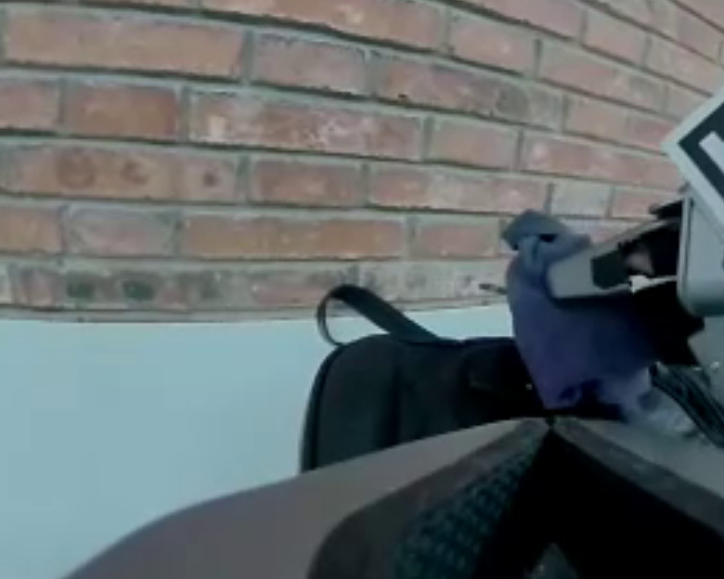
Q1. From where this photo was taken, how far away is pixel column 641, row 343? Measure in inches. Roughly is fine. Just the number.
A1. 8

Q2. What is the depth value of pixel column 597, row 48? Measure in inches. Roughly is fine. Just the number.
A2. 16

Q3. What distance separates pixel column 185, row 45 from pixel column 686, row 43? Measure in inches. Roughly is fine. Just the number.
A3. 26

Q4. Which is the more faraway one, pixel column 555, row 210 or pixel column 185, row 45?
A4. pixel column 555, row 210

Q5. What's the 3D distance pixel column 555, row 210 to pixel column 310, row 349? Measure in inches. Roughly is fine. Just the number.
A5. 14

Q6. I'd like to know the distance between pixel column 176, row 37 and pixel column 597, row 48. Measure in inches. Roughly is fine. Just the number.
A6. 19

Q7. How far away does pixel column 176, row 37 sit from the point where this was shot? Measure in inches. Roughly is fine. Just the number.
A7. 14

